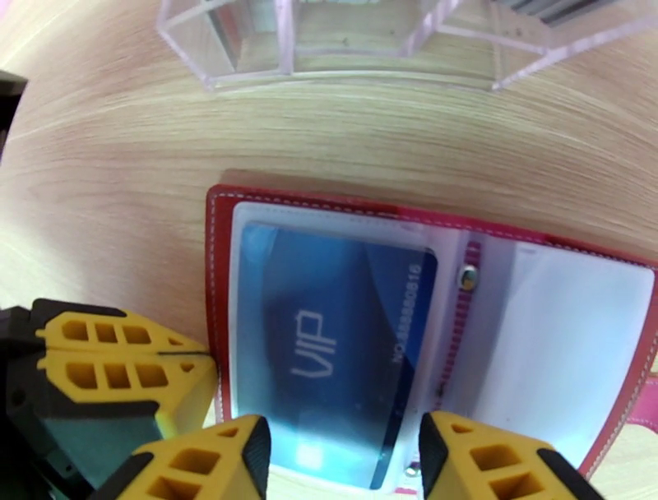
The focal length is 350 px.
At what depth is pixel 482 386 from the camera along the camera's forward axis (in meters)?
0.089

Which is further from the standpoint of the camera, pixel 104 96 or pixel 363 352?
pixel 104 96

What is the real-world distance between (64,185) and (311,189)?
13.7 cm

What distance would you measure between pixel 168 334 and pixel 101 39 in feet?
0.486

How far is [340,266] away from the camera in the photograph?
89mm

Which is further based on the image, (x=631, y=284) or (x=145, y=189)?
(x=145, y=189)

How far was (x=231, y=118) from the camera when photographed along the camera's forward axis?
0.331ft

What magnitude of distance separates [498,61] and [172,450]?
13.3cm

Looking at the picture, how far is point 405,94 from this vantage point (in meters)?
0.087

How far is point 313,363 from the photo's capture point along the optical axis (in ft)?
0.313

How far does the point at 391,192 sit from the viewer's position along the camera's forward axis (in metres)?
0.094

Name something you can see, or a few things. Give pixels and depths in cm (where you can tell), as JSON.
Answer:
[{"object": "whitish clear pocket", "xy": [567, 329]}, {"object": "clear slotted plastic rack", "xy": [345, 41]}, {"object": "teal-blue plastic card", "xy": [329, 329], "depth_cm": 9.3}]

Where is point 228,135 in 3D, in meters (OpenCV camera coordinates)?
(-0.036, -0.039, 0.102)

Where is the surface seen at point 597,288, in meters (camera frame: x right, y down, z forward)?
(0.073, 0.009, 0.076)

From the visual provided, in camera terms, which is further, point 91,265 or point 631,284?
point 91,265

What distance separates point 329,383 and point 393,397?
0.019 metres

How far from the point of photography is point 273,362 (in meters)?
0.099

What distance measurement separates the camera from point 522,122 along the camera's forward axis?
8.1 cm
